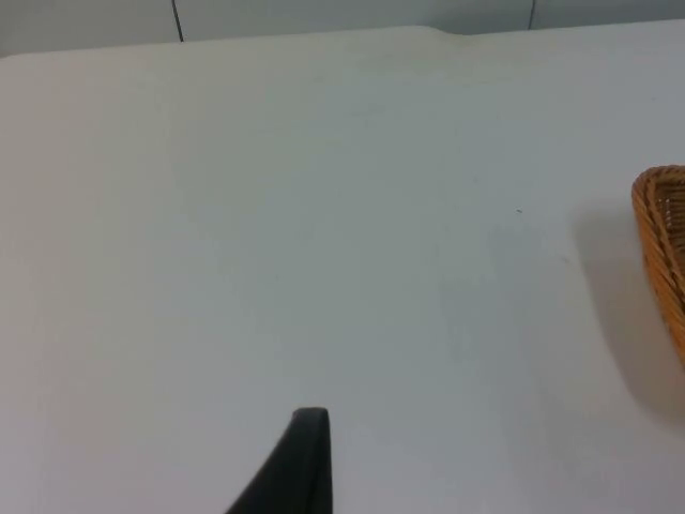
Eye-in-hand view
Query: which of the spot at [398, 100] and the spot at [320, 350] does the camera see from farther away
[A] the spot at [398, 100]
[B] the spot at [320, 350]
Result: [A]
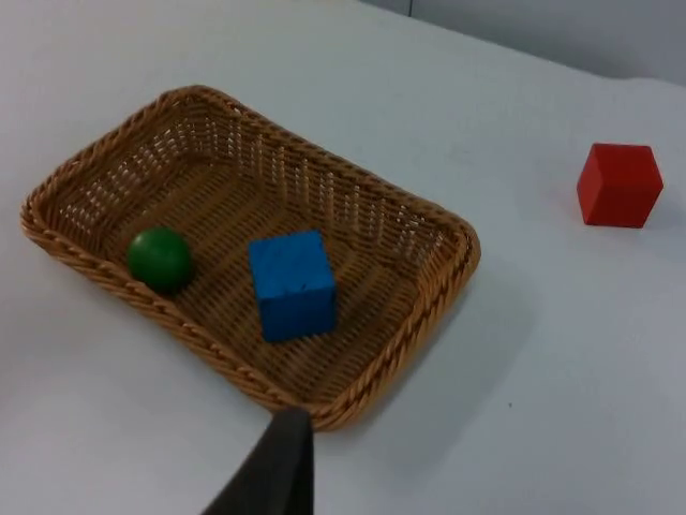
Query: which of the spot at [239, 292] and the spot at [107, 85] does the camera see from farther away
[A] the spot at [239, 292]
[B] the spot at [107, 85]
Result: [B]
